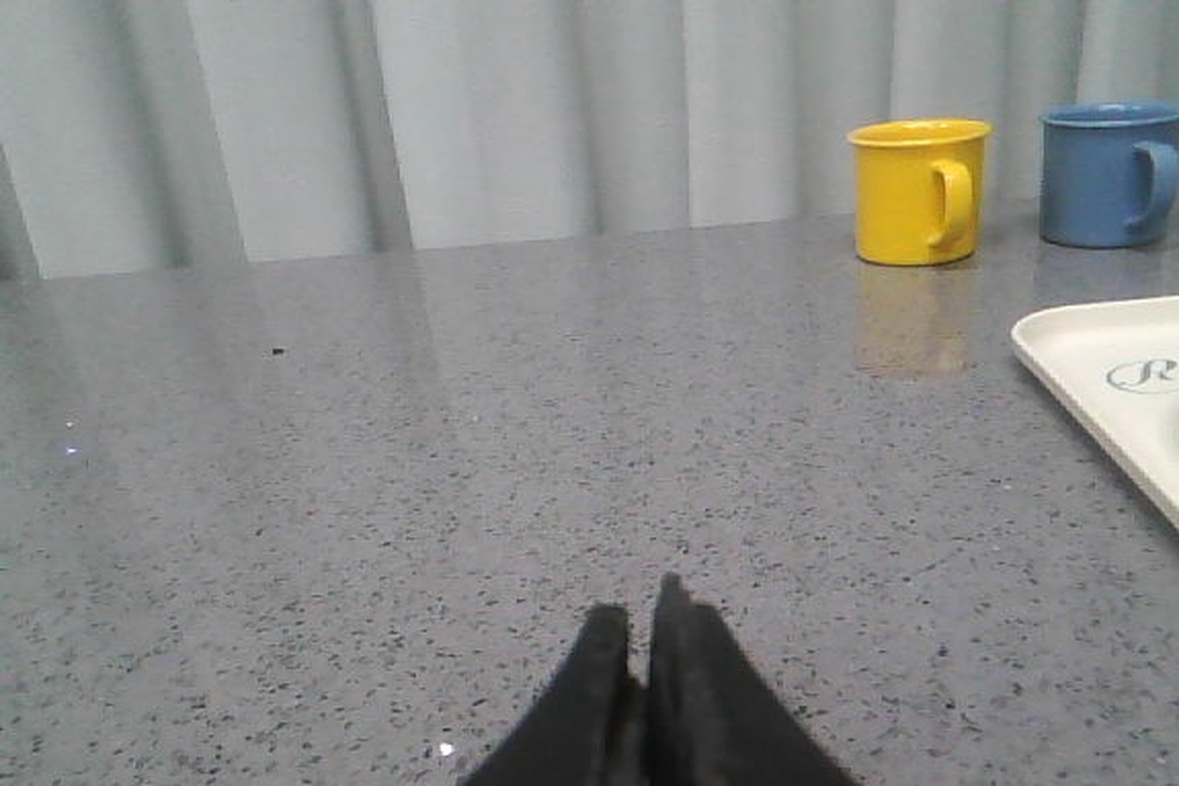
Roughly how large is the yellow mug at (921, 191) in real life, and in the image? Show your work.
Physical size ≈ 6.8 cm
Edge pixels: (856, 191), (981, 191)
Size in the image = 981 - 856 = 125 px
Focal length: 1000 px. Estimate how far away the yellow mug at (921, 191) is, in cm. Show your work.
Depth = focal length * physical size / size in the image = 1000 * 6.8 / 125 = 54.4 cm
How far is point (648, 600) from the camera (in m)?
0.277
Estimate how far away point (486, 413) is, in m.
0.417
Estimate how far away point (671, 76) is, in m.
0.674
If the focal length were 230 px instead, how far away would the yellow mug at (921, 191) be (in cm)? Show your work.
Depth = focal length * physical size / size in the image = 230 * 6.8 / 125 = 12.5 cm
